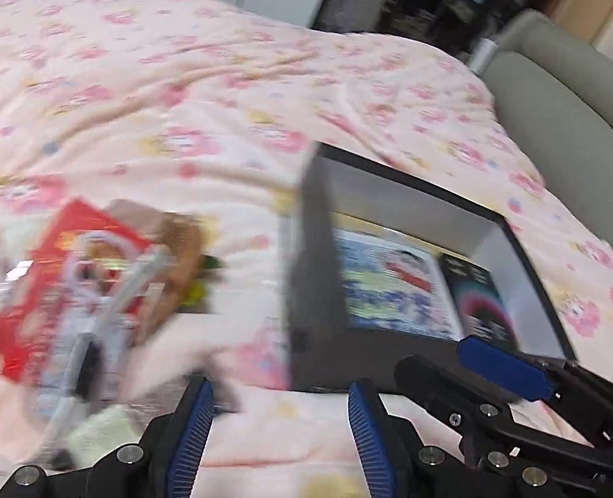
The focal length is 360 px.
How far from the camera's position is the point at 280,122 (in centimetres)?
55.2

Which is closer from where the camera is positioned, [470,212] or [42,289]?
[42,289]

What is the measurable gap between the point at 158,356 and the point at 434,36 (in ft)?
7.181

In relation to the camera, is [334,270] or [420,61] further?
[420,61]

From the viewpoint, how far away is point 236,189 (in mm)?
409

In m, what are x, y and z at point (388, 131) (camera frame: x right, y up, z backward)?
(0.167, 0.239, -0.692)

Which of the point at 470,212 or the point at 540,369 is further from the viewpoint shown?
the point at 470,212

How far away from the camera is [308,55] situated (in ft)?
2.840

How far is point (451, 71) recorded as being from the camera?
0.997m

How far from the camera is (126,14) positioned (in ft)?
2.224

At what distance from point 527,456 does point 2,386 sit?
293mm

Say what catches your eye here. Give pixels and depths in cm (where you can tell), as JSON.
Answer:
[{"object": "pen", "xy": [88, 361], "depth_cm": 19.0}, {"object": "black open box", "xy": [315, 264], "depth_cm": 28.5}, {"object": "pink patterned bedspread", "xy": [163, 88], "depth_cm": 48.9}, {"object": "grey headboard", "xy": [603, 118]}, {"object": "red packet", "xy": [69, 276], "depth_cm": 21.0}]

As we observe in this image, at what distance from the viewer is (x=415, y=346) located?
0.224 metres

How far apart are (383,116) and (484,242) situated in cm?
38.7

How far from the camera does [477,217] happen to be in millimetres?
451

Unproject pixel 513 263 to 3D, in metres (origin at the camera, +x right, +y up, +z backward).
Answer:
(0.275, -0.010, -0.424)

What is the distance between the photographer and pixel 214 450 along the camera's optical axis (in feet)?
0.697

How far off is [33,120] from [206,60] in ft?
1.175
